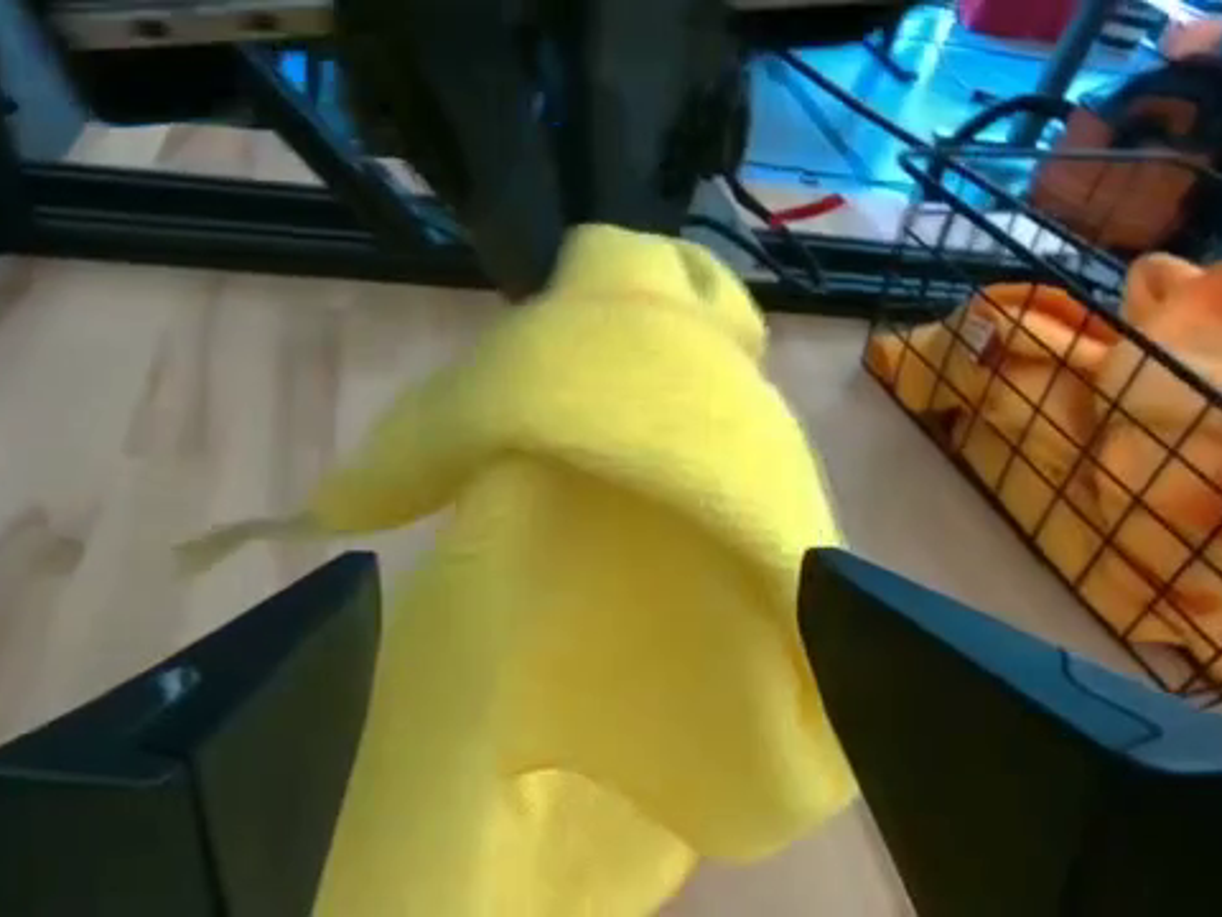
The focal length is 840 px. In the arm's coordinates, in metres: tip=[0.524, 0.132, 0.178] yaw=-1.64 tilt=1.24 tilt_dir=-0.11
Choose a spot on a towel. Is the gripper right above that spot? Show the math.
Towel: pixel (614, 536)
Going straight down, the gripper lands: below the image
Gap right in the image ~ 0.002 m
Gap up in the image ~ 0.017 m
Image right, in the arm's axes = (cos(yaw), sin(yaw)) = (cos(-1.64), sin(-1.64)) = (-0.069, -0.998)
Image up, in the arm's axes = (-sin(yaw), cos(yaw)) = (0.998, -0.069)
Move = gap right * image right + gap up * image up = 0.002 * (-0.069, -0.998) + 0.017 * (0.998, -0.069) = (0.017, -0.003) m
Goal = tip + move = (0.524, 0.132) + (0.017, -0.003) = (0.541, 0.129) m
Distance to move = sqrt(0.017**2 + (-0.003)**2) = 0.017 m
Lined up (within 0.02 m)? 0.017 < 0.02, so yes
